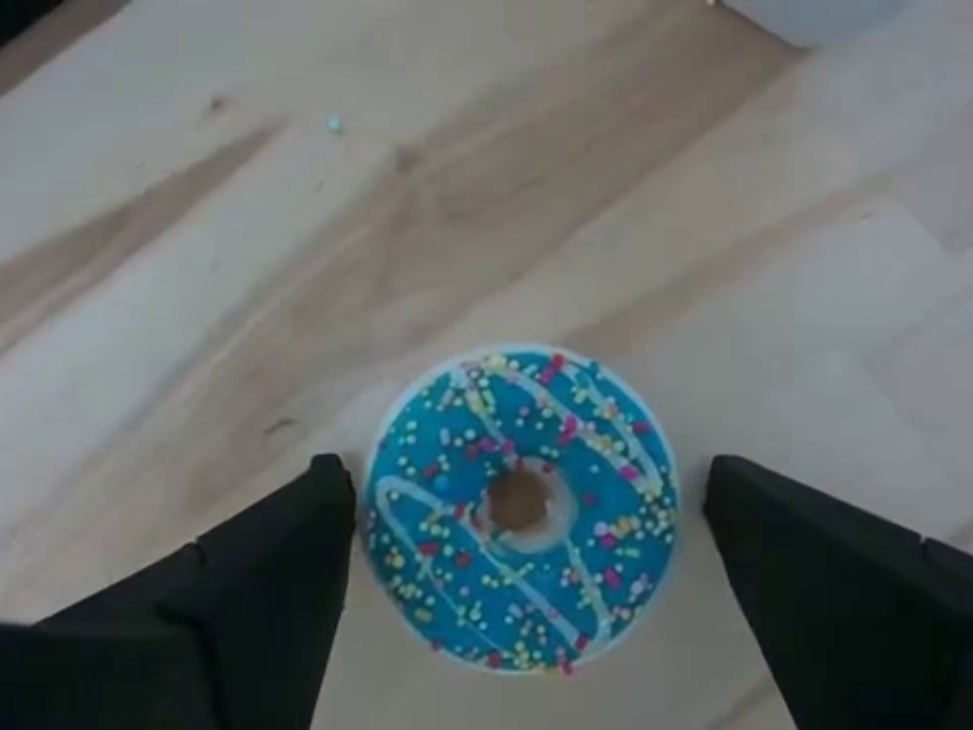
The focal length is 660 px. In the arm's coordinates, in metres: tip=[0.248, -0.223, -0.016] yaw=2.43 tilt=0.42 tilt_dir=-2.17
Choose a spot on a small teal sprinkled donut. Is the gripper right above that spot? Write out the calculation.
Small teal sprinkled donut: at (521, 475)
Spot straight below the gripper: (537, 482)
Offset right in the image ≈ -0.003 m
Offset up in the image ≈ 0.003 m
Image right, in the arm's axes = (cos(yaw), sin(yaw)) = (cos(2.43), sin(2.43)) = (-0.757, 0.653)
Image up, in the arm's axes = (-sin(yaw), cos(yaw)) = (-0.653, -0.757)
Move = offset right × image right + offset up × image up = -0.003 × (-0.757, 0.653) + 0.003 × (-0.653, -0.757) = (0.000, -0.004) m
Goal = tip + move = (0.248, -0.223) + (0.000, -0.004) = (0.248, -0.227) m
Length of the move = √(0.000² + (-0.004)²) = 0.004 m
Lined up (within 0.02 m)? 0.004 < 0.02, so yes
